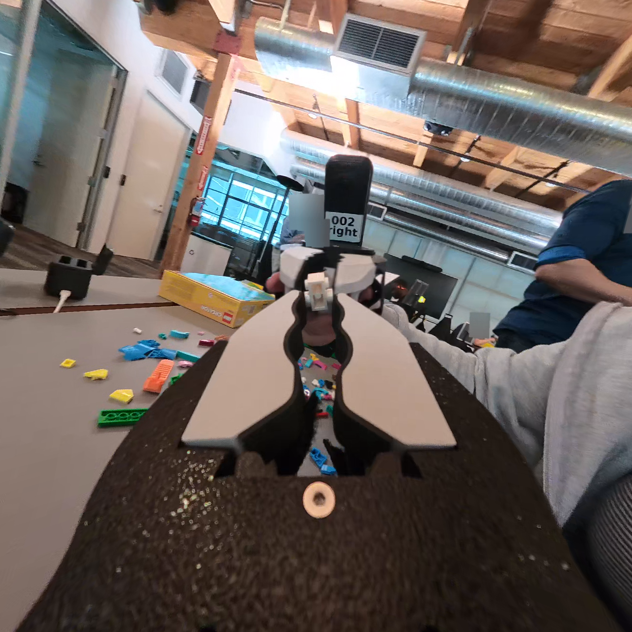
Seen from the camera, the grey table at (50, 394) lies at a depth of 8 in.
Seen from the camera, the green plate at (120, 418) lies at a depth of 8 in.
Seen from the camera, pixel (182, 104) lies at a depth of 165 in.
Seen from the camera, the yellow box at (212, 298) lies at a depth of 22 in.
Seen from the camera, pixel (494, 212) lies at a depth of 170 in.
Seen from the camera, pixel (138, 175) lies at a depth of 158 in.
